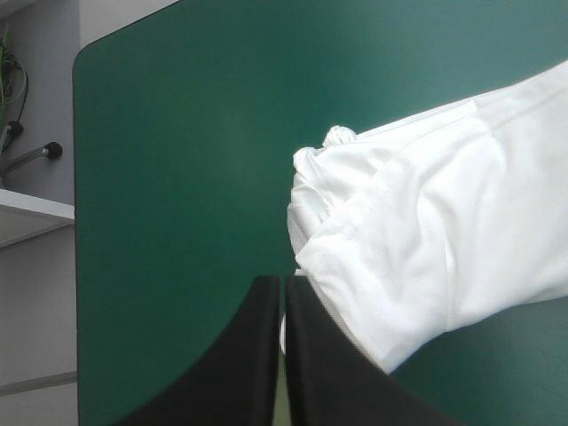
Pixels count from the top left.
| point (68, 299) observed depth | 60.3 in |
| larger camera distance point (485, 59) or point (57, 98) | point (57, 98) |
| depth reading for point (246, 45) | 19.2 in |
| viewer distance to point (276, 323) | 3.9 in |
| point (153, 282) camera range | 18.4 in |
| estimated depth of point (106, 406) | 17.9 in |
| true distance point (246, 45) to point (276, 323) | 17.1 in |
